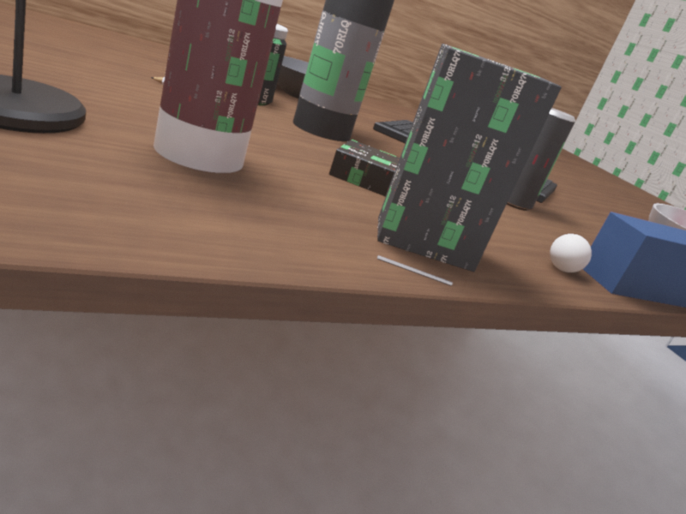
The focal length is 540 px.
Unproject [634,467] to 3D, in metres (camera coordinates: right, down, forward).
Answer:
(0.715, 0.517, 1.328)

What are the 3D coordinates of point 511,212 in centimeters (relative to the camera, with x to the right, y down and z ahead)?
(22.3, -6.0, 71.8)

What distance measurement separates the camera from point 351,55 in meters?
0.712

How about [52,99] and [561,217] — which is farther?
[561,217]

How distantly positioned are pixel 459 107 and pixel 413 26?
0.833 meters

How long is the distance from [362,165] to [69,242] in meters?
0.342

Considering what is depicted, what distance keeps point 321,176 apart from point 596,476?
3.524 ft

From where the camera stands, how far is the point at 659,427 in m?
1.532

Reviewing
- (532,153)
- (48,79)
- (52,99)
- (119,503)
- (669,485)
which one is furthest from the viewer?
(669,485)

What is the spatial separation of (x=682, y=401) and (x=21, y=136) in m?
1.920

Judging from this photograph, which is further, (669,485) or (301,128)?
(669,485)

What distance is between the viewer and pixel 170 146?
1.640 ft

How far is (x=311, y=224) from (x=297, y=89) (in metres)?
0.519

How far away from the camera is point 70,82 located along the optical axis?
62.4cm

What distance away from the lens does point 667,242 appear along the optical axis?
534 mm

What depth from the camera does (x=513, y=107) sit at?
42.8 centimetres

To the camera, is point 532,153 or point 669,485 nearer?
point 532,153

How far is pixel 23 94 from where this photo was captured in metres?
0.486

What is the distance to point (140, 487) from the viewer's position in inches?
34.51

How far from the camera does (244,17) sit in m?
0.452

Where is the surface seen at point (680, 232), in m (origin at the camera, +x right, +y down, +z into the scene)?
(0.366, -0.027, 0.587)

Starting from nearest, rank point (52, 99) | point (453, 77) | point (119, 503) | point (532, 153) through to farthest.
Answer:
point (453, 77) → point (52, 99) → point (532, 153) → point (119, 503)

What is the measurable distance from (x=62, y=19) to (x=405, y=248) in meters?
0.811
